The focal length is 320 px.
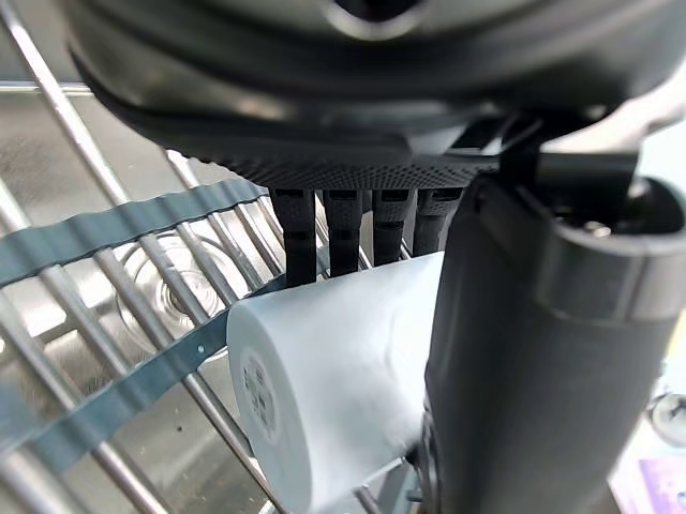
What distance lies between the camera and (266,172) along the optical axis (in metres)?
0.070

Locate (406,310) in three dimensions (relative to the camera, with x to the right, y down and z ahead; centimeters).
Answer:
(1.3, 1.0, 9.0)

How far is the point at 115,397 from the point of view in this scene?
3.64 inches

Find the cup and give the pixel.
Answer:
(343, 375)

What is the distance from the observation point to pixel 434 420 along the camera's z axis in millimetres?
65

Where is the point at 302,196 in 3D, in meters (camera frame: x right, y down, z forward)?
(-0.020, -0.027, 0.110)

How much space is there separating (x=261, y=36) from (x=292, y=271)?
0.098 meters

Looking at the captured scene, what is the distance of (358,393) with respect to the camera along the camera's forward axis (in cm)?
7.4

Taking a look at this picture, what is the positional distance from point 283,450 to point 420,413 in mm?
38

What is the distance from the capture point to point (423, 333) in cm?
8.6

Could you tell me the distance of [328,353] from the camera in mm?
76

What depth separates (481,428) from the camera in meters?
0.054

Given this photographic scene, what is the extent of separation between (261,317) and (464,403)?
5.2cm

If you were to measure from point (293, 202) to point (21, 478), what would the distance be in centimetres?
10.1

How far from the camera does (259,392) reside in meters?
0.089

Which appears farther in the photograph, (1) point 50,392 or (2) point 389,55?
(1) point 50,392

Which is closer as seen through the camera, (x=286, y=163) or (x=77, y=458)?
(x=286, y=163)

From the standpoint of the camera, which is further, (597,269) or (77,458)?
(77,458)
